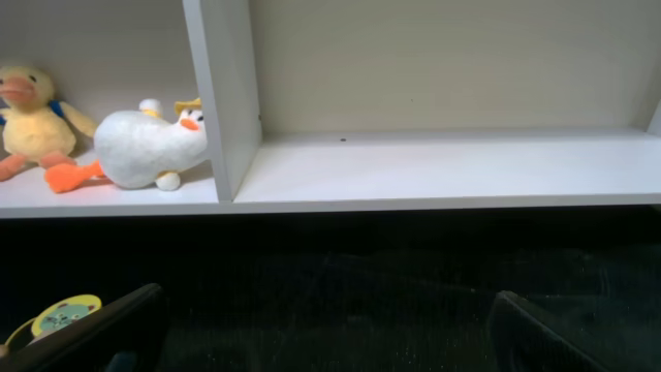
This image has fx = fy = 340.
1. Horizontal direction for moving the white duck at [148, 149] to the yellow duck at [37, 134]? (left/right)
left
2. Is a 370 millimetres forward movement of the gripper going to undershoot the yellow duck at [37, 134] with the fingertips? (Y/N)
N
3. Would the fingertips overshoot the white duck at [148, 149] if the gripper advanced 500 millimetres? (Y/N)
Y
